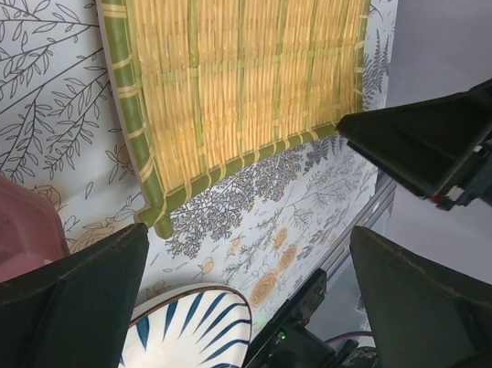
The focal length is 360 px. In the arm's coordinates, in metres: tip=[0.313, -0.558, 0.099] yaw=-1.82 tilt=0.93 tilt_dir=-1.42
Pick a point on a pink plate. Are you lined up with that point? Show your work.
Pink plate: pixel (3, 232)
Spot straight below the gripper: (172, 193)
Gap right in the image ≈ -0.068 m
Gap up in the image ≈ 0.011 m (as if seen from straight overhead; perspective puts the point's pixel below the landing spot)
Image right, in the arm's axes = (cos(yaw), sin(yaw)) = (cos(-1.82), sin(-1.82)) = (-0.247, -0.969)
Image up, in the arm's axes = (-sin(yaw), cos(yaw)) = (0.969, -0.247)
Move = gap right · image right + gap up · image up = -0.068 · (-0.247, -0.969) + 0.011 · (0.969, -0.247) = (0.027, 0.063) m
New position = tip + move = (0.313, -0.558) + (0.027, 0.063) = (0.340, -0.495) m
Distance to move = √(0.027² + 0.063²) = 0.069 m
Lined up (within 0.02 m)? 0.069 ≥ 0.02, so no
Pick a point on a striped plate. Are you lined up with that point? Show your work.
Striped plate: pixel (186, 351)
Spot straight below the gripper: (172, 193)
Gap right in the image ≈ 0.007 m
Gap up in the image ≈ -0.154 m
Image right, in the arm's axes = (cos(yaw), sin(yaw)) = (cos(-1.82), sin(-1.82)) = (-0.247, -0.969)
Image up, in the arm's axes = (-sin(yaw), cos(yaw)) = (0.969, -0.247)
Move = gap right · image right + gap up · image up = 0.007 · (-0.247, -0.969) + (-0.154) · (0.969, -0.247) = (-0.151, 0.031) m
New position = tip + move = (0.313, -0.558) + (-0.151, 0.031) = (0.162, -0.527) m
Distance to move = √((-0.151)² + 0.031²) = 0.154 m
Lined up (within 0.02 m)? 0.154 ≥ 0.02, so no
